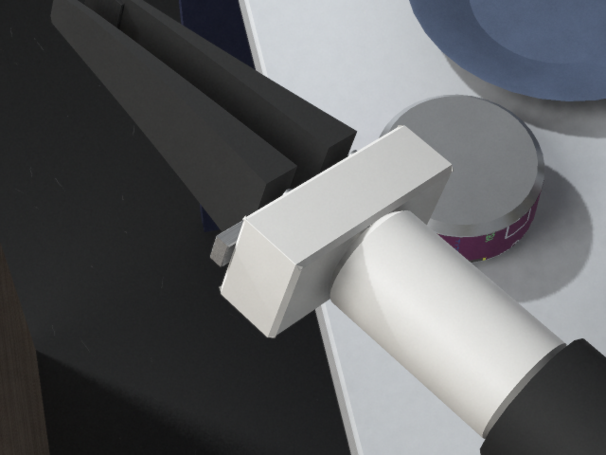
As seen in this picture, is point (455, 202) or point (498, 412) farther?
point (455, 202)

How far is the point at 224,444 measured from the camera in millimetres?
1448

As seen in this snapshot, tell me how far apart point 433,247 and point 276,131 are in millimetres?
76

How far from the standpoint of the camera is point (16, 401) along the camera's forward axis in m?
1.208

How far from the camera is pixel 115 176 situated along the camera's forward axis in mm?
1611

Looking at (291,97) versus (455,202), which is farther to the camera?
(455,202)

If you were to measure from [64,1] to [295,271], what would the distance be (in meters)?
0.149

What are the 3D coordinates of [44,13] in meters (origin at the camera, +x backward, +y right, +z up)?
(-1.729, -0.300, 0.248)

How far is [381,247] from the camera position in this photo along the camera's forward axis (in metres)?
0.487

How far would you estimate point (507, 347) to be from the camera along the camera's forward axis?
0.470 meters

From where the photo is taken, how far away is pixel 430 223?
2.358 feet

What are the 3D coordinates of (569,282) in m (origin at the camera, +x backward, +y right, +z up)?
(-0.740, 0.133, -0.027)

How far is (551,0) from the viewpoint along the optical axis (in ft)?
2.723

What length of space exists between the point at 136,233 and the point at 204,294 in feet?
0.341

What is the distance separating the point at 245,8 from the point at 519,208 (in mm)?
213

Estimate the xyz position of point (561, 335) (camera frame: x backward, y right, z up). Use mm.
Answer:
(-725, 126, -52)

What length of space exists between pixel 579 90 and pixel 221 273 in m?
0.810

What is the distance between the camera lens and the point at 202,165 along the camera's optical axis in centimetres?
51.9

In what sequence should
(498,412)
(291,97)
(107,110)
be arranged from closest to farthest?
(498,412) < (291,97) < (107,110)

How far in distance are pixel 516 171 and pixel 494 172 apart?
0.011 meters

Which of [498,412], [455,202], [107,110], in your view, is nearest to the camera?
[498,412]

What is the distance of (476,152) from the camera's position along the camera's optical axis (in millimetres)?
739
